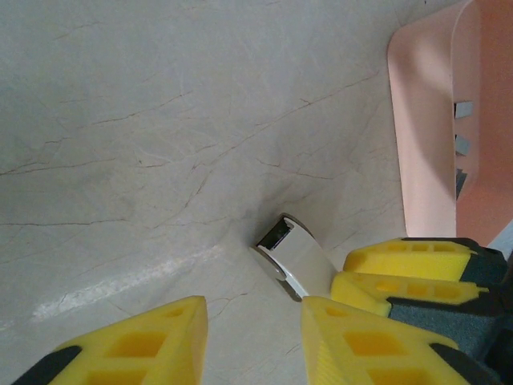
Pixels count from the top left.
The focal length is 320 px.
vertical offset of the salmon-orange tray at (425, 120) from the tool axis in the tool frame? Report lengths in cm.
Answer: Up by 2.6 centimeters.
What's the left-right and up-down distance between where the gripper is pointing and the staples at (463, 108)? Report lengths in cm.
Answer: Right by 17.4 centimeters, then up by 2.3 centimeters.
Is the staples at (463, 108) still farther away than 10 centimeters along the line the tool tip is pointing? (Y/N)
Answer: Y.
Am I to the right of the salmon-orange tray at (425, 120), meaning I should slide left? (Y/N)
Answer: N.
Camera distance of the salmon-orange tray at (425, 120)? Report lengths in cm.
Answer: 20.1 centimeters.
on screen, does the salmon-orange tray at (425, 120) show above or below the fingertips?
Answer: Above.
